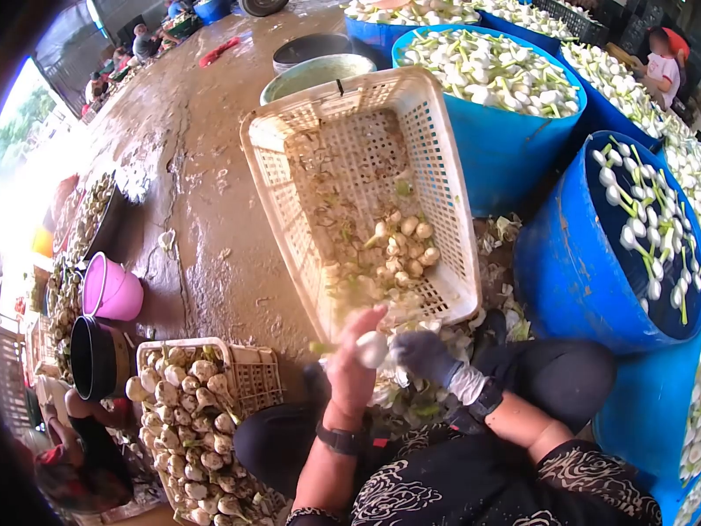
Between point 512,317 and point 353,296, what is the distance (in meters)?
0.47

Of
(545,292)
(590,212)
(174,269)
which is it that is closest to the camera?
(590,212)

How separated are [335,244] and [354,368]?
45.1 cm

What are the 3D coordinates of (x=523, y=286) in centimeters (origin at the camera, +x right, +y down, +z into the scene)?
(49.2, 6.7, 65.2)

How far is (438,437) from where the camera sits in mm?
365

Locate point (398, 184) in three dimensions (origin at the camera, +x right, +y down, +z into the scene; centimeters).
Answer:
(12.3, -20.8, 68.4)

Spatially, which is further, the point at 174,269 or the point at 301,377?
the point at 174,269

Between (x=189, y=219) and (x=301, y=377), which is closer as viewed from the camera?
(x=301, y=377)

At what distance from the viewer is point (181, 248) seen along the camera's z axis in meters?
0.92

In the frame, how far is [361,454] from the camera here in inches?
11.95

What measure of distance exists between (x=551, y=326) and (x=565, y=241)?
0.960ft

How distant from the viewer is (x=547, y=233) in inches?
19.99

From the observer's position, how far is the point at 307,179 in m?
0.67

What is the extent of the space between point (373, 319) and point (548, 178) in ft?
2.39

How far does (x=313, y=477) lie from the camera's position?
0.28 meters

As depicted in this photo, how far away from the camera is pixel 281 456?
0.30 metres

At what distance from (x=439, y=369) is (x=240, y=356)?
442 millimetres

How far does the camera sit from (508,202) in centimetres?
77.0

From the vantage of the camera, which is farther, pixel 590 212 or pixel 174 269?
pixel 174 269

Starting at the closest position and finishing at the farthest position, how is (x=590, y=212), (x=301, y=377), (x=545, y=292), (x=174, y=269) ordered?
(x=590, y=212) → (x=545, y=292) → (x=301, y=377) → (x=174, y=269)

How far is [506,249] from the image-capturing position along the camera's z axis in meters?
0.75

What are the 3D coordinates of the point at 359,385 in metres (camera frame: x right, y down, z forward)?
(0.009, 0.161, 0.328)

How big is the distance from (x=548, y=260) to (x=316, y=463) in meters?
0.62
